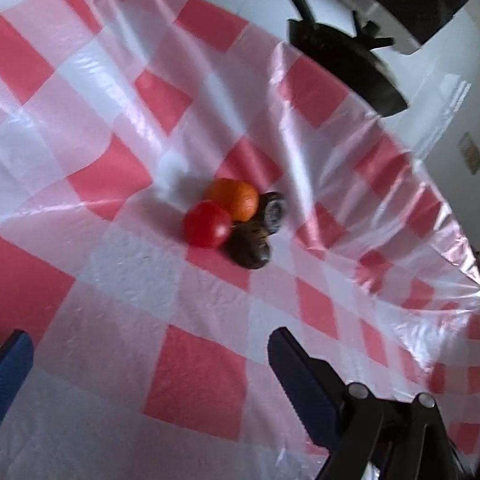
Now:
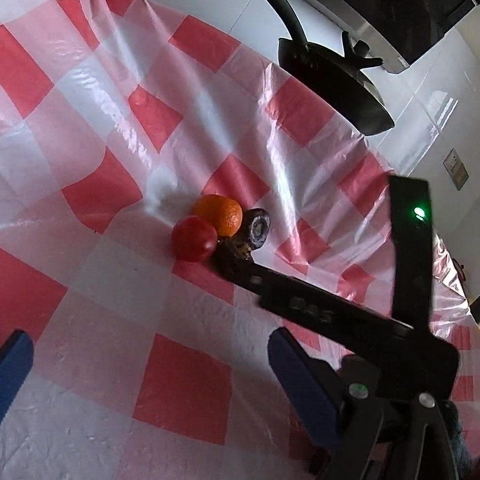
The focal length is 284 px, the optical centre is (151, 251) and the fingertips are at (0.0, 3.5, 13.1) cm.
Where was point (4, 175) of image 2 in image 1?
[5, 165]
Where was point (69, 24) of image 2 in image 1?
[69, 9]
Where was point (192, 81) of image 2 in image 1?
[200, 62]
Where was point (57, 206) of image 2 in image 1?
[63, 193]
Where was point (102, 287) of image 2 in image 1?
[111, 277]
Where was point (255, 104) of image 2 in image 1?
[266, 85]
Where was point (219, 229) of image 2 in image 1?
[233, 214]
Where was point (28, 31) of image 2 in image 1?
[26, 18]
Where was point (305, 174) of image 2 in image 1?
[320, 156]
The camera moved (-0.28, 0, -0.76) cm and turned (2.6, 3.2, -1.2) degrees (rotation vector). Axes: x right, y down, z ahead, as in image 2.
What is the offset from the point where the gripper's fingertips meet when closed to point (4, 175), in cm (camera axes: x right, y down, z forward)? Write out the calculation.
In image 1: (5, 165)
Lens distortion: noticeable, but triangulation still works here
Corrected for the turn = (5, 165) rotated by (-2.6, -3.2, 1.2) degrees = (-12, 173)
Disparity in x = -12 - 4 = -16 px
Pixels from centre = -12 - 151 = -163 px
Depth = (focal length * move right - pixels from centre * move ahead) / disparity = (284 * (-0.28) - (-163) * (-0.76)) / (-16) = (-79.52 - 123.88) / (-16) = -203.4 / (-16) = 12.7 cm
Right of the camera ≈ -7.5 cm
Down from the camera ≈ -3.9 cm
Offset = (right, down, depth) - fingertips = (-7.5, -3.9, 12.7) - (0.0, 3.5, 13.1) = (-7.5, -7.4, -0.4) cm
Would the fingertips close on that exact spot? no
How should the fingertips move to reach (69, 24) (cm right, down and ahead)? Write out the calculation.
In image 1: (69, 9)
Lens distortion: too large to triangulate
Estimated depth ≈ 15.4 cm
Right of the camera ≈ -6.1 cm
Down from the camera ≈ -16.9 cm
Offset = (right, down, depth) - fingertips = (-6.1, -16.9, 15.4) - (0.0, 3.5, 13.1) = (-6.1, -20.4, 2.3) cm
Would the fingertips close on that exact spot? no
